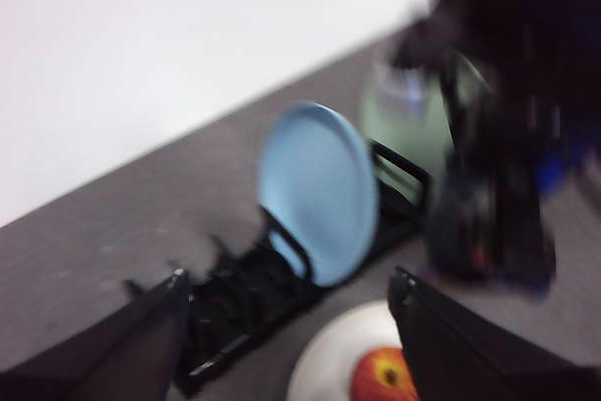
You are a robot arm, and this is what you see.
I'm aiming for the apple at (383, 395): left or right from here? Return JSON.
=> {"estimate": "right"}
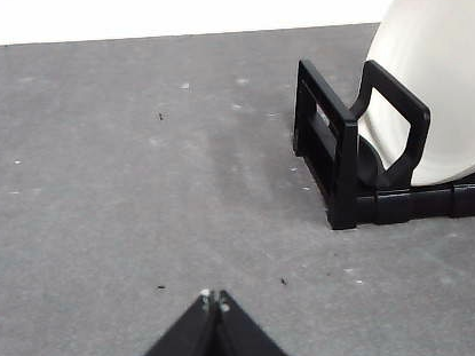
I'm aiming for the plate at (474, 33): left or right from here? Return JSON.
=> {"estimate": "right"}
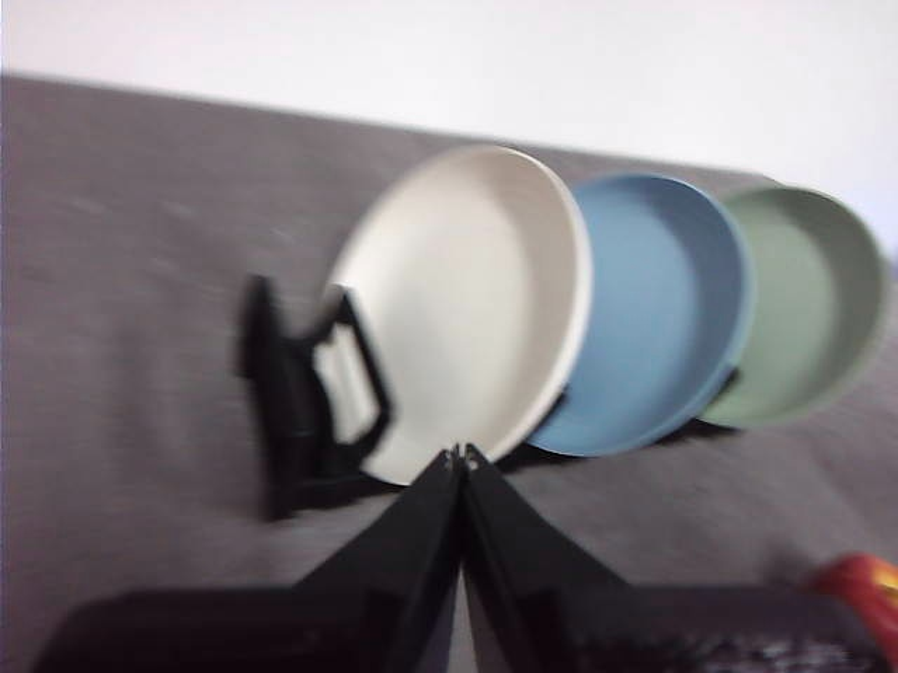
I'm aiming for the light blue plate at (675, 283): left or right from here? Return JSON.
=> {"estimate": "right"}
